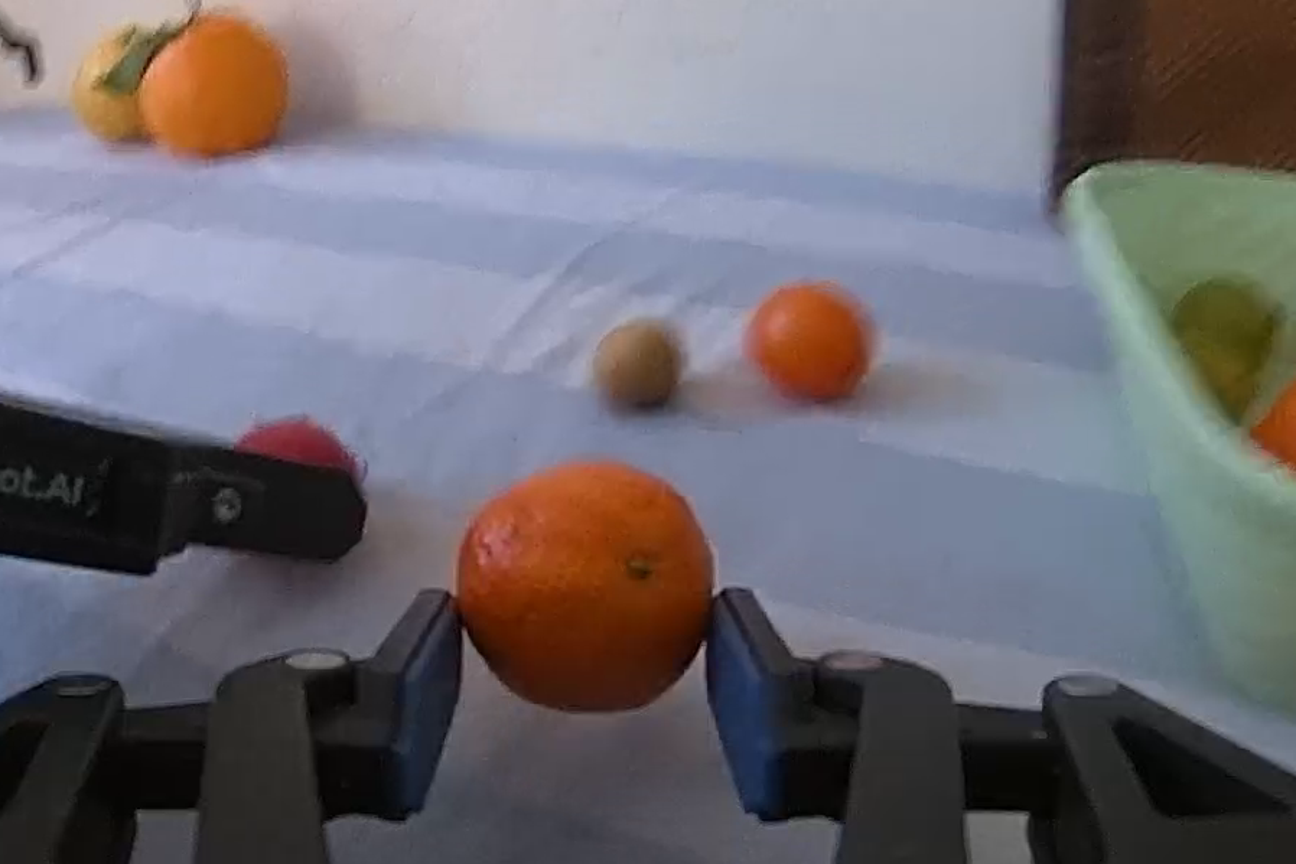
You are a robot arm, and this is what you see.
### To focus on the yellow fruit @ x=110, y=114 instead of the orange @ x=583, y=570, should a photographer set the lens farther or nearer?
farther

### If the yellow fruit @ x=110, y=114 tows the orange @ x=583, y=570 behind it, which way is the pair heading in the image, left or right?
left

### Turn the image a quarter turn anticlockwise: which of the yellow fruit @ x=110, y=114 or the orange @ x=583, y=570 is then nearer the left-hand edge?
the yellow fruit

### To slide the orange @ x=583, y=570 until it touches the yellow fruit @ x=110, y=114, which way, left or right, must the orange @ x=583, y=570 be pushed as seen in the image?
left

